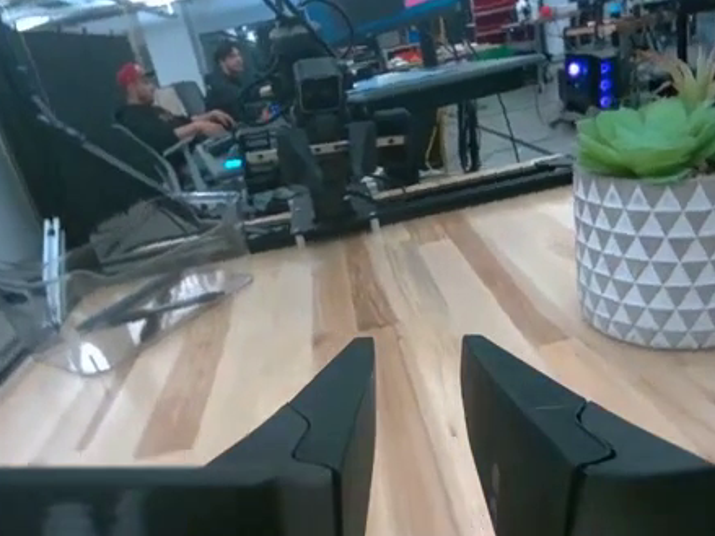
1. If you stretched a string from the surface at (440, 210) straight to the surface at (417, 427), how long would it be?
Just about 0.460 metres.
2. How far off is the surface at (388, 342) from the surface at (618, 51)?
~5.068 metres
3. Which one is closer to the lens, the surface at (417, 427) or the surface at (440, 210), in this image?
The surface at (417, 427), I think.
